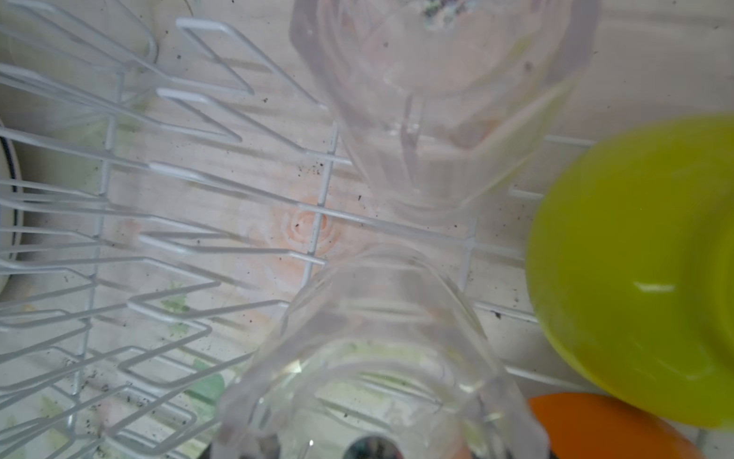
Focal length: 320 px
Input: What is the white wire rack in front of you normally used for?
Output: It is normally used for holding dishes while they drain and dry.
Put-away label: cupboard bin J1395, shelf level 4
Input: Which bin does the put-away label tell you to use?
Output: The label says to use bin J1395.
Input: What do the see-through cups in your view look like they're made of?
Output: Clear plastic or glass
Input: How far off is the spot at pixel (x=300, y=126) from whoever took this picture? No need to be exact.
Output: 8 inches
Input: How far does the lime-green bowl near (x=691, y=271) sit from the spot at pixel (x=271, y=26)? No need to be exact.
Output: 9 inches
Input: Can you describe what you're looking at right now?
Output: I see a white wire dish rack from above, holding two clear faceted cups, a lime-green bowl, something orange and the edge of a pale dish at the left.
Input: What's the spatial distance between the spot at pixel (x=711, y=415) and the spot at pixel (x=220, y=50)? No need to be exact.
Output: 11 inches
